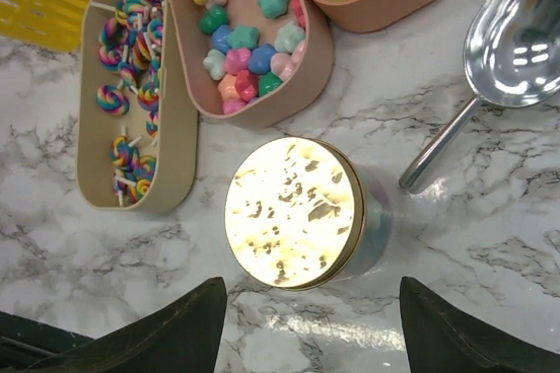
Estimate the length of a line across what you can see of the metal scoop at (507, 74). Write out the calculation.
Actual span ≈ 5.1 cm
Opposite edges: (465, 37), (539, 102)
Span in pixels = √((539 - 465)² + (102 - 37)²) = 98 px
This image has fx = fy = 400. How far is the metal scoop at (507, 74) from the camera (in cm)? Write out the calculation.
Distance = focal length × actual span / span in pixels = 400 × 5.1 / 98 = 20.8 cm
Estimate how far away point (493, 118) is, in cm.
23.0
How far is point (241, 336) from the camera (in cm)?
30.7
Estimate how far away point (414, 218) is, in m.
0.25
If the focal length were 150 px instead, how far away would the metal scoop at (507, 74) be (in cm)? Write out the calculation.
Distance = focal length × actual span / span in pixels = 150 × 5.1 / 98 = 7.8 cm
